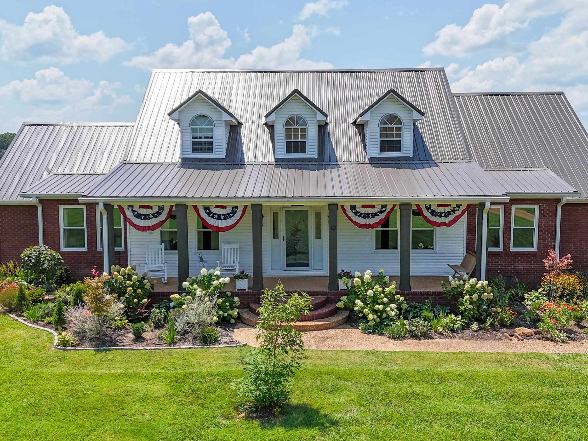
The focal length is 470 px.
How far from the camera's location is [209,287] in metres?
12.4

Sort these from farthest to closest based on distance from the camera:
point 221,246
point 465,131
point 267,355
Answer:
point 465,131 > point 221,246 > point 267,355

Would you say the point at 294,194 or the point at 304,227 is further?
the point at 304,227

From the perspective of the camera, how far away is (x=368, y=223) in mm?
13163

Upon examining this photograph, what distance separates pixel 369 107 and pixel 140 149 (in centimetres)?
778

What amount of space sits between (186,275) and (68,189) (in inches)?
200

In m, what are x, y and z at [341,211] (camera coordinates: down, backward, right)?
(-0.28, -15.12, 1.53)

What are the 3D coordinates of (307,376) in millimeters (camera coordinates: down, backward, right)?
(2893, -8700, 258)

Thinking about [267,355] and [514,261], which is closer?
[267,355]

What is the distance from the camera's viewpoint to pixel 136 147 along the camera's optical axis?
52.4 feet

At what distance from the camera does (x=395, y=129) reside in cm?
1545

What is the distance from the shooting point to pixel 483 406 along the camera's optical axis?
7.55 meters

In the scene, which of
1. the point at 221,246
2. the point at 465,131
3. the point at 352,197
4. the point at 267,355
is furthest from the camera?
the point at 465,131

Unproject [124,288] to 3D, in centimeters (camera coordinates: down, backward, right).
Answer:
(177, -1236, -442)

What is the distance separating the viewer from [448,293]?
12528mm

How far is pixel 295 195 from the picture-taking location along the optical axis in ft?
41.5

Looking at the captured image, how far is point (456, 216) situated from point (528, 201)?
331 cm

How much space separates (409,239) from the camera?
12.9 meters

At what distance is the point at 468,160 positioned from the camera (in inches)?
597

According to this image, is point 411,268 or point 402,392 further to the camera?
point 411,268

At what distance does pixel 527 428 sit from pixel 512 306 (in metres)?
7.15

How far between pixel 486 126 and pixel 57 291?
52.3 ft

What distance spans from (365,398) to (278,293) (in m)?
2.43
